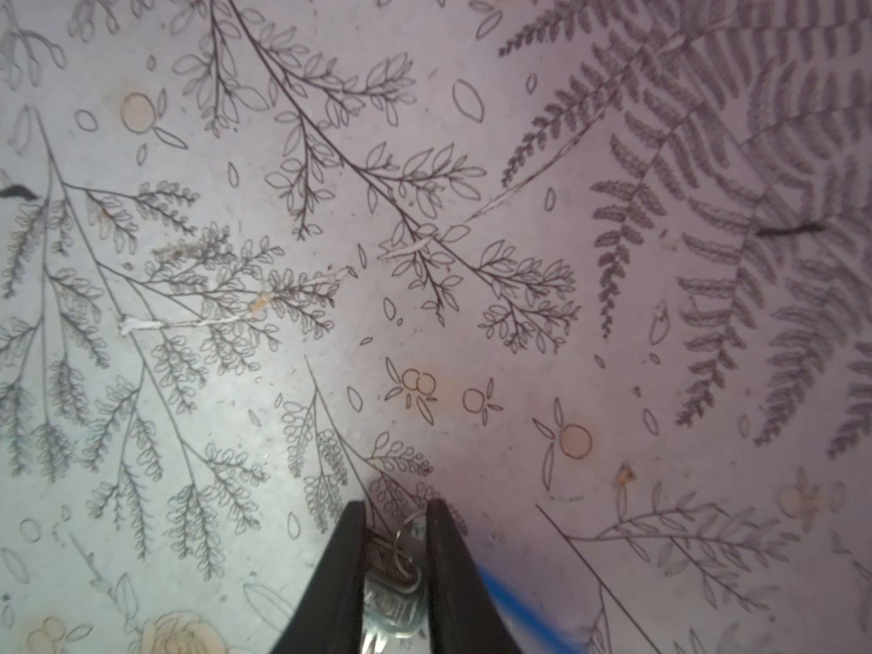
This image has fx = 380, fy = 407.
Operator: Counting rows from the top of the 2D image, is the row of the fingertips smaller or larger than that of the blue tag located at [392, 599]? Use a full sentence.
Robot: The row number is smaller for the fingertips.
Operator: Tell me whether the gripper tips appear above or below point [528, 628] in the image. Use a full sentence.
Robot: In the image, the gripper tips are above point [528, 628].
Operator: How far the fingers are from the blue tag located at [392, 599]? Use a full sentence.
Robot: The separation between the fingertips and the blue tag located at [392, 599] measures 2.1 centimeters.
